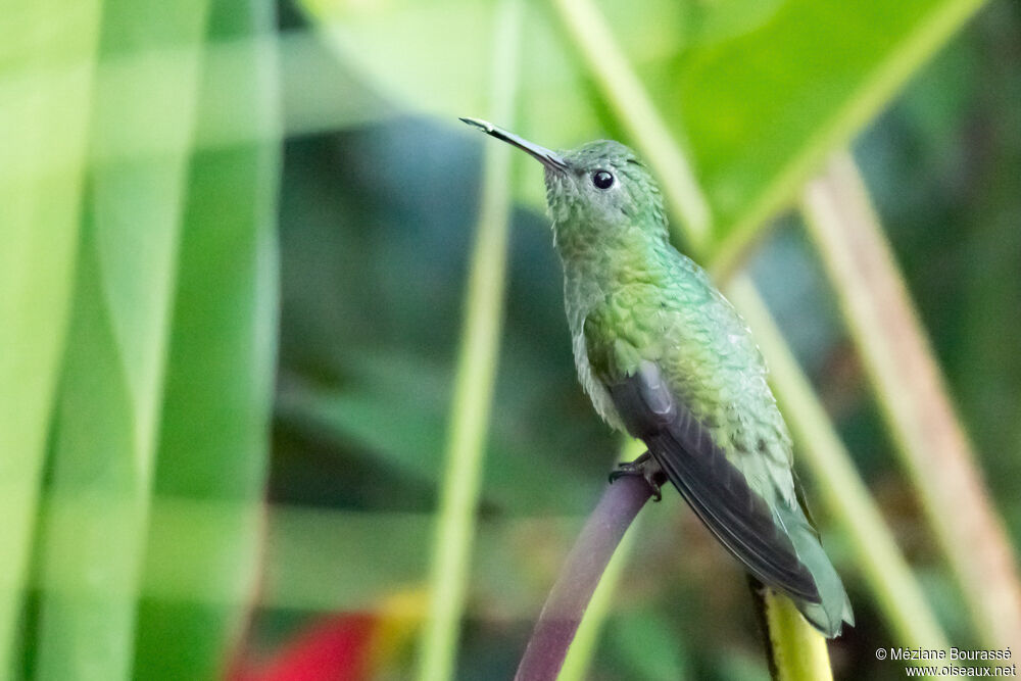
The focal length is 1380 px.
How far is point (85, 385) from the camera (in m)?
0.23
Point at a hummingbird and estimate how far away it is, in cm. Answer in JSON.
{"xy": [678, 372], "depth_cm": 23.2}
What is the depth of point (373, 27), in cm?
28.1
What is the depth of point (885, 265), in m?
0.30
